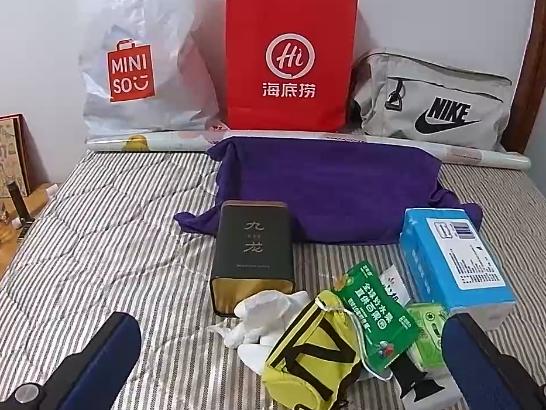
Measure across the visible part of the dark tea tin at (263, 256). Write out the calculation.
Actual span: about 7.9 cm
Endpoints: (212, 260), (292, 254)
Span in pixels = sqrt((292 - 212)^2 + (260 - 254)^2) = 80 px
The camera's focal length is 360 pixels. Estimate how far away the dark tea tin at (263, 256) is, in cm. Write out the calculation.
Distance = focal length * actual span / span in pixels = 360 * 7.9 / 80 = 35.5 cm
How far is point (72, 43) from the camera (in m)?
0.621
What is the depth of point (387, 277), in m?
0.357
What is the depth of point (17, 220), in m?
0.666
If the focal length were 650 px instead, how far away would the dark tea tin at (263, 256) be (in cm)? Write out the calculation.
Distance = focal length * actual span / span in pixels = 650 * 7.9 / 80 = 64.2 cm
